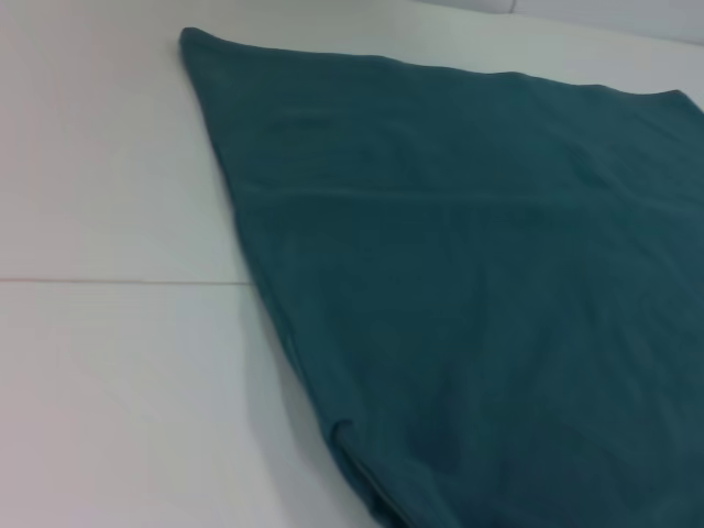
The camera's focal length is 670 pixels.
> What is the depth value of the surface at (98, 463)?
22.3 cm
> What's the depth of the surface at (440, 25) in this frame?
76.0 cm
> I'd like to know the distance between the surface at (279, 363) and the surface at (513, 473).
10.1 cm
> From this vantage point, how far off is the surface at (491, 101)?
57.5 cm
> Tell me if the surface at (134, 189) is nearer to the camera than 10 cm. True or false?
False
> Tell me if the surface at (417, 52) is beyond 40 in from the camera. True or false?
False
